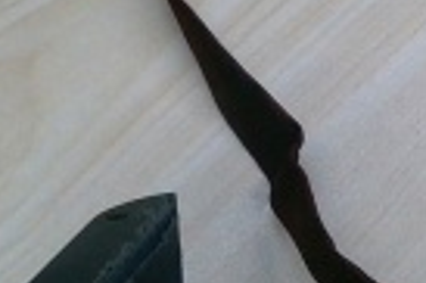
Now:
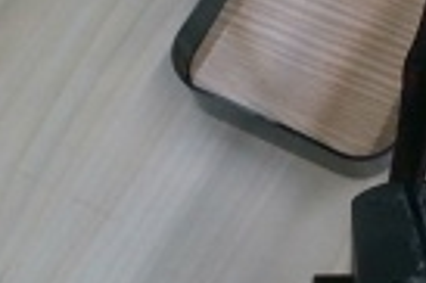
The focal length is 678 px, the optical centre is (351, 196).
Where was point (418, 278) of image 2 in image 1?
on the gripper
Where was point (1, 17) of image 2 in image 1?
out of view
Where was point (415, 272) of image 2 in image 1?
on the gripper
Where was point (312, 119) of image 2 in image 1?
out of view
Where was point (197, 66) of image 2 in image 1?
out of view
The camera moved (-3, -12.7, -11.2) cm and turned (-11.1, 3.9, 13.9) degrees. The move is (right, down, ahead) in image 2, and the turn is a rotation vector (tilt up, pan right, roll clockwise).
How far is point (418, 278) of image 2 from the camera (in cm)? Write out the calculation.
Same point in image 1: it moves with the camera, so can't triangulate
Depth by eye ≈ 8.6 cm
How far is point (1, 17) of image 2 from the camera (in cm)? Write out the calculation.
Same point in image 1: out of view, so can't triangulate
Depth by eye ≈ 30.3 cm
